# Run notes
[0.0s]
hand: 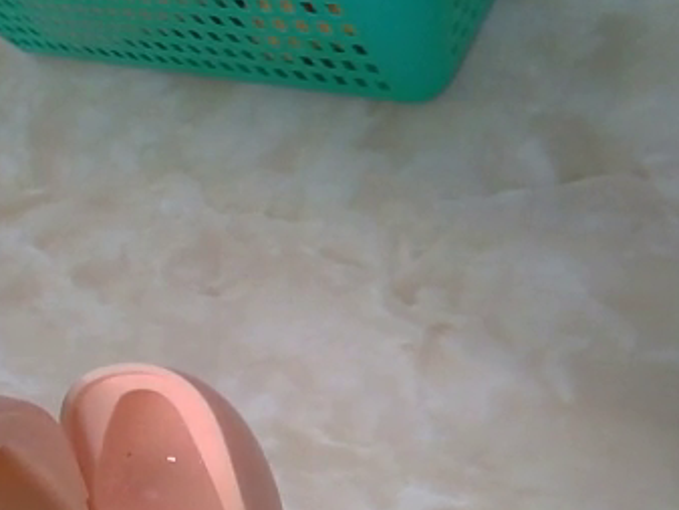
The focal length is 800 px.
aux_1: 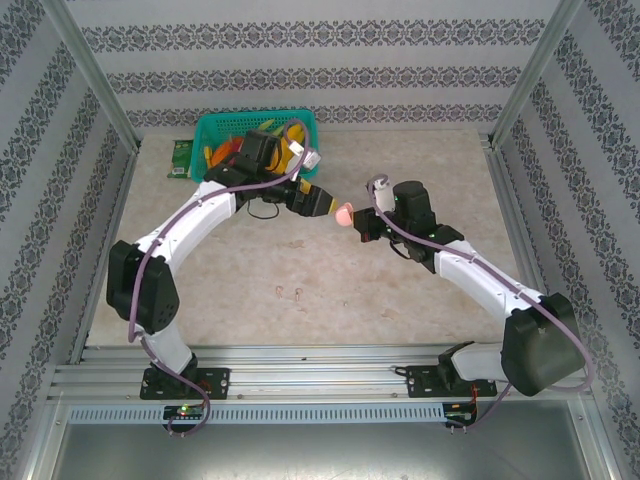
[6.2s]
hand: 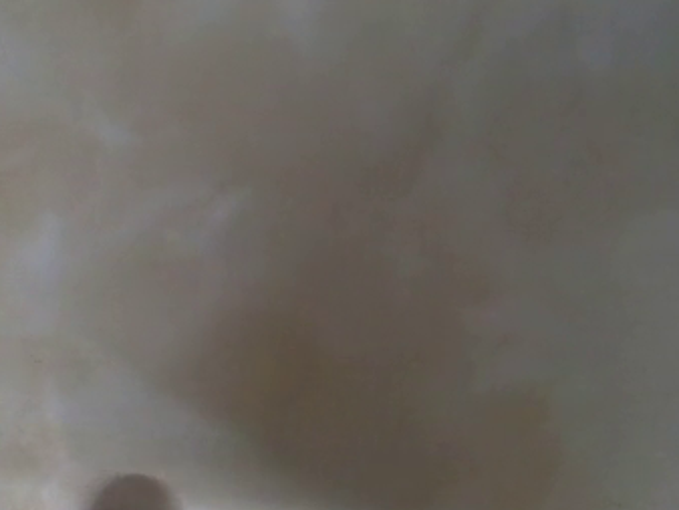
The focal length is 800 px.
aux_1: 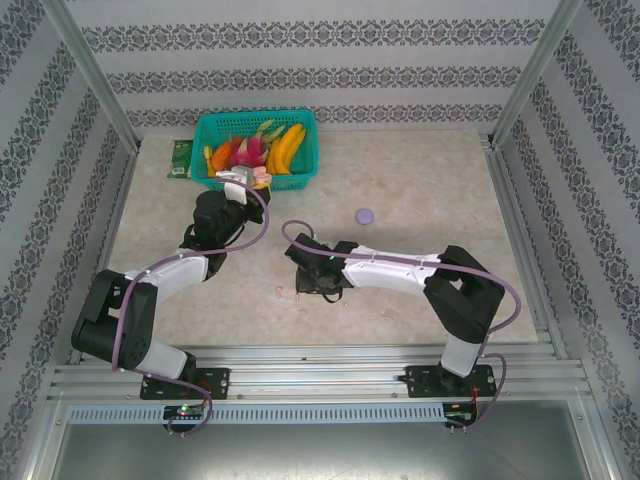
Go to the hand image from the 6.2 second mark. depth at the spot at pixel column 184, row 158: 12.0 cm
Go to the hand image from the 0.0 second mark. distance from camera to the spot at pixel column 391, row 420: 28.7 cm
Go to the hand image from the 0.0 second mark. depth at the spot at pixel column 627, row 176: 31.3 cm
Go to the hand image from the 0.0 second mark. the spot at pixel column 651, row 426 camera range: 26.0 cm
